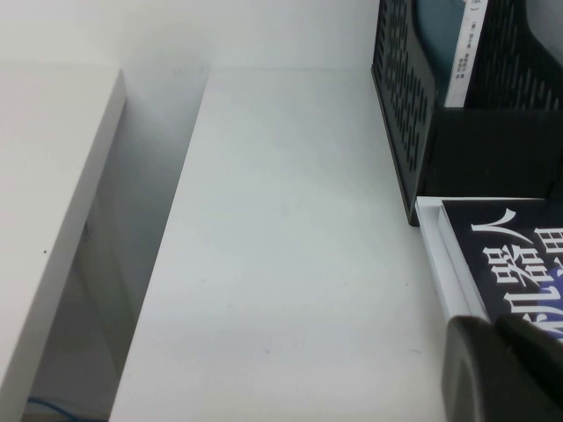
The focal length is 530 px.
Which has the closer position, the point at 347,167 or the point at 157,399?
the point at 157,399

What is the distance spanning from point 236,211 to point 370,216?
10.2 cm

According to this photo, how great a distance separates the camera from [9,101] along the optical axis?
0.559 m

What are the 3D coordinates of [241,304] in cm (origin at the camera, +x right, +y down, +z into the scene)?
(-2.6, 5.7, 32.7)

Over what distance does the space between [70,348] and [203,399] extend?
0.686 metres

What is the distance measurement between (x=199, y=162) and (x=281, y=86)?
0.161m

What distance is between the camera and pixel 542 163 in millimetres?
341

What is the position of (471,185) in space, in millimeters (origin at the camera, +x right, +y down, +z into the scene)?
(127, -19, 357)

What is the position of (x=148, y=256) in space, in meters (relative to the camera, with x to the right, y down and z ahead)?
(-0.202, 0.065, 0.792)

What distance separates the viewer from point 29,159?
474 mm

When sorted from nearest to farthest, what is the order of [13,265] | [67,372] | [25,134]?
[13,265]
[25,134]
[67,372]

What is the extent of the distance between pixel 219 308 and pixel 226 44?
35.8cm

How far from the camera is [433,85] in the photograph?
1.105ft

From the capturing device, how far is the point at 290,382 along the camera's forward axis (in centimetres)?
28.3

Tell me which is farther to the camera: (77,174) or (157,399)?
(77,174)

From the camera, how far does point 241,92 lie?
559 mm

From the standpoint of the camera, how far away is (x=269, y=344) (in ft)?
0.993

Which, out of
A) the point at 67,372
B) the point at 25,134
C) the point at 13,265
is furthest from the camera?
the point at 67,372

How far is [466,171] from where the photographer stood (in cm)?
35.1

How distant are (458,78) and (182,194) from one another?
0.220m

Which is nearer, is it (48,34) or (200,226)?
(200,226)

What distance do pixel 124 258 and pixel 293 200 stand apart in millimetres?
465

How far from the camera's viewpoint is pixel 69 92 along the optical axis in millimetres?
575
